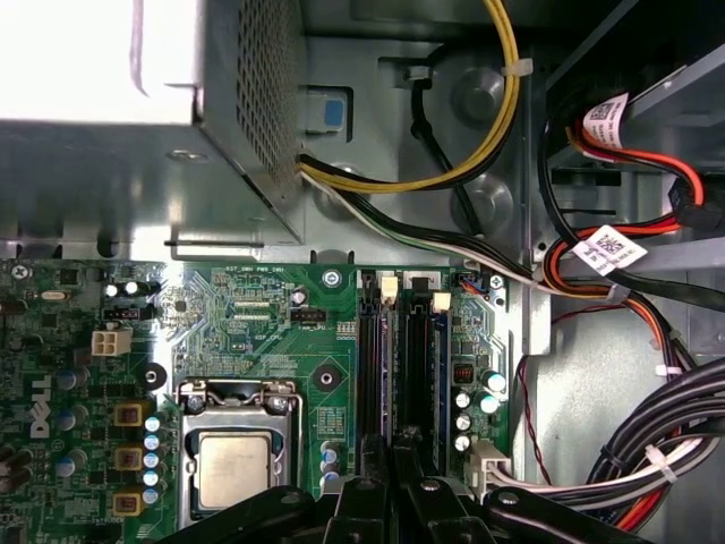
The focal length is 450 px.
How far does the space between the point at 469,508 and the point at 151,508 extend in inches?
6.04

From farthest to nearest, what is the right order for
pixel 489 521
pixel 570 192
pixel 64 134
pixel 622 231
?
pixel 570 192 → pixel 622 231 → pixel 489 521 → pixel 64 134

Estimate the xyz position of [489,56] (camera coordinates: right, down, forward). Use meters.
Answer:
(0.062, -0.106, 0.213)

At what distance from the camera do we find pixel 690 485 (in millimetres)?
222

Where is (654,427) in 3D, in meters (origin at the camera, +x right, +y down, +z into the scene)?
(0.098, 0.050, 0.149)

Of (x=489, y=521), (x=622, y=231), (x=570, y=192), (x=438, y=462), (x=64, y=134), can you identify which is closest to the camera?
(x=64, y=134)

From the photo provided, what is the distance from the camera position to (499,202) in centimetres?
21.1

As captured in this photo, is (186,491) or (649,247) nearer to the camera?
(649,247)

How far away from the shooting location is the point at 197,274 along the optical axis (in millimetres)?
195

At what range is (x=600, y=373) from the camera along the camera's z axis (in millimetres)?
217

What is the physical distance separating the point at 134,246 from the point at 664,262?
0.650ft

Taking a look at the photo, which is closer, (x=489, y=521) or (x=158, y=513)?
(x=489, y=521)

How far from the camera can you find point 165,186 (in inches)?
3.52

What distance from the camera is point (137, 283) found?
0.616 ft

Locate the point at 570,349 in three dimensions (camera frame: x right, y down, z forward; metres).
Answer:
(0.102, 0.035, 0.217)

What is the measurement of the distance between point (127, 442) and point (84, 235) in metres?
0.088

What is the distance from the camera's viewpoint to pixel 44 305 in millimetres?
191

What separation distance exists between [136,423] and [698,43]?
22.9 centimetres

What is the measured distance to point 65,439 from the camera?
19.0 centimetres

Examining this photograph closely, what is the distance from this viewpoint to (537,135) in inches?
8.23

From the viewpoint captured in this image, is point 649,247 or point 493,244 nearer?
point 649,247

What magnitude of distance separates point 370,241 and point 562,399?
0.120m

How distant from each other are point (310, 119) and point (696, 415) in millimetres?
188
